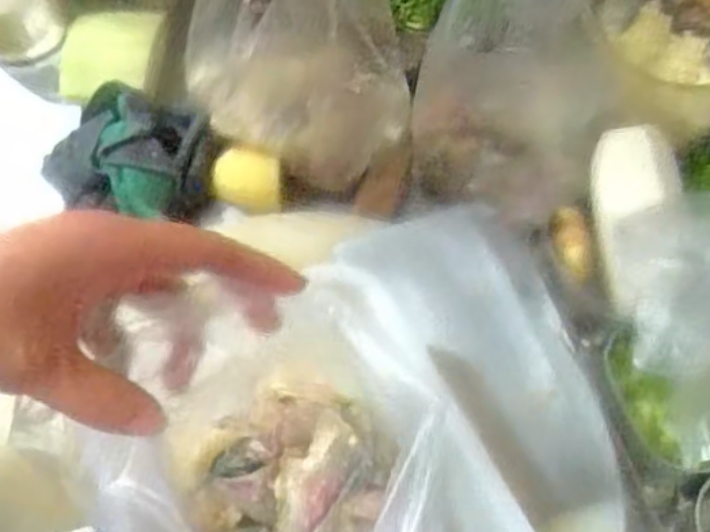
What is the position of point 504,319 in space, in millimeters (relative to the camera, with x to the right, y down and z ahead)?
(101, 36, 523)

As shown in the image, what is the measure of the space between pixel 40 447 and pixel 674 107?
0.474 m

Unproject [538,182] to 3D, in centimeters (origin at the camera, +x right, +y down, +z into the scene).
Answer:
(13.9, -6.3, 58.6)

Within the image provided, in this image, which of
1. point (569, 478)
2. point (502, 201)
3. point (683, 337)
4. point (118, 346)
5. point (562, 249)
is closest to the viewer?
point (118, 346)

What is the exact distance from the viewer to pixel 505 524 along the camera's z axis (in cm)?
38.5

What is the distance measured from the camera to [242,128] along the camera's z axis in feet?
2.034

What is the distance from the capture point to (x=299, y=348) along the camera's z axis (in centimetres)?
43.7

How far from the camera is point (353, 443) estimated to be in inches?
16.62

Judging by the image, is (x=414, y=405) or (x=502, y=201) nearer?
(x=414, y=405)

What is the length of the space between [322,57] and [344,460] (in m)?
0.348

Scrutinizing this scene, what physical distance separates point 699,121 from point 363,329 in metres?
0.359

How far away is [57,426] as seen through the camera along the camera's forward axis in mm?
330

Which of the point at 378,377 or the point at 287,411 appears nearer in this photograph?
the point at 378,377

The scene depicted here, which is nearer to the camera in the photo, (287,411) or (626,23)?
(287,411)

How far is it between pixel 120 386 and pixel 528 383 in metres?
0.279

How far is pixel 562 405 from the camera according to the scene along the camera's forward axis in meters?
0.497

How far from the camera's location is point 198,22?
0.611 metres

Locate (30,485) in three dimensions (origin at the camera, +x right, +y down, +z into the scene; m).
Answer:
(-0.203, 0.137, 0.495)

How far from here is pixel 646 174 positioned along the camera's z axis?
1.649 feet

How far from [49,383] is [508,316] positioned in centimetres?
31.1

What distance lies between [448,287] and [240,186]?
0.192m

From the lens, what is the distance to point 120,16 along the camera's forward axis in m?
0.717

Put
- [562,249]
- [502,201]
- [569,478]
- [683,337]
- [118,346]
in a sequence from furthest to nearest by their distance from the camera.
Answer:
[502,201]
[562,249]
[569,478]
[683,337]
[118,346]
